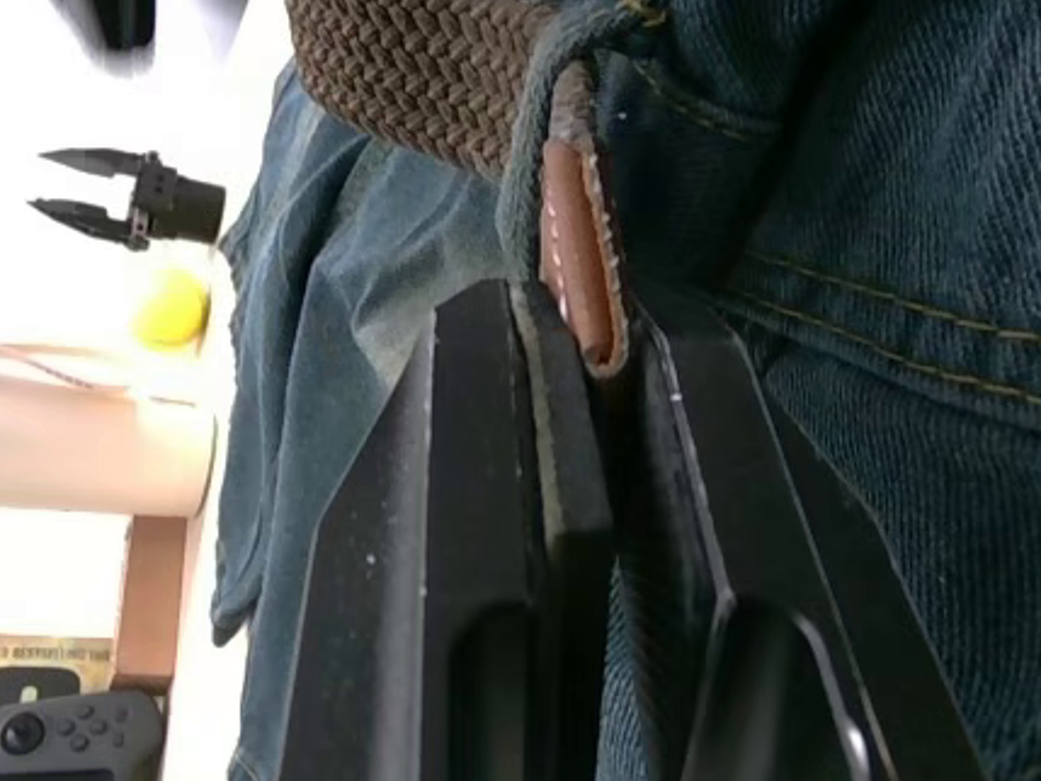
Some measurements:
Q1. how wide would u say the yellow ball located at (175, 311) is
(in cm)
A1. Around 4.6 centimetres across.

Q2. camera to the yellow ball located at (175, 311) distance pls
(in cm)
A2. About 71.4 centimetres.

